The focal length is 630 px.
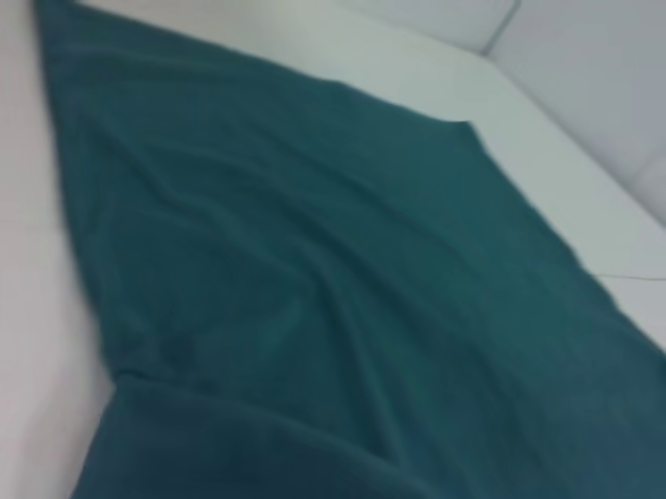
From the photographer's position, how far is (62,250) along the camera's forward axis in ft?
1.154

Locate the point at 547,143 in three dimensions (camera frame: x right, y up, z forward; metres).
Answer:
(0.331, 0.163, 0.952)

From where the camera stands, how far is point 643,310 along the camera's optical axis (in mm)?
650

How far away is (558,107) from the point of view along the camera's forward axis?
1.066 m

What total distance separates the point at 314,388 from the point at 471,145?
1.691 feet

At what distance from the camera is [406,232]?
21.29 inches

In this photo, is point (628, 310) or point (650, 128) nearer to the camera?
point (628, 310)

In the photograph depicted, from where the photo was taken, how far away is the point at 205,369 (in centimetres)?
33.0

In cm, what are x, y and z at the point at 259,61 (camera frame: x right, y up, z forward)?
(-7.0, 20.2, 67.1)

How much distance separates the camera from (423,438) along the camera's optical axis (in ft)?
1.193

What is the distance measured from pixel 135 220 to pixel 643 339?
0.459 metres

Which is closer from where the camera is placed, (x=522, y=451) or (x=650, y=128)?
(x=522, y=451)

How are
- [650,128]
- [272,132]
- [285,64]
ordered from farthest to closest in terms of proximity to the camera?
[650,128]
[285,64]
[272,132]

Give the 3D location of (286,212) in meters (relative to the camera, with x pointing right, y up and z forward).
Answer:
(-0.029, 0.031, 0.478)

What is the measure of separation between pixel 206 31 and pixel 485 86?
1.751 ft

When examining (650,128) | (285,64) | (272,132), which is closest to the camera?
(272,132)

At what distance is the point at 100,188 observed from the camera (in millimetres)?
400

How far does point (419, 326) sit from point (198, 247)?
0.163 metres

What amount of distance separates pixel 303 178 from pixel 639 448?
0.324 meters

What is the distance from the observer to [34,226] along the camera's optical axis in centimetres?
35.5

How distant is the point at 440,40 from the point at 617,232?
1.647 feet

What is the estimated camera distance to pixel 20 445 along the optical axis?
0.861 ft
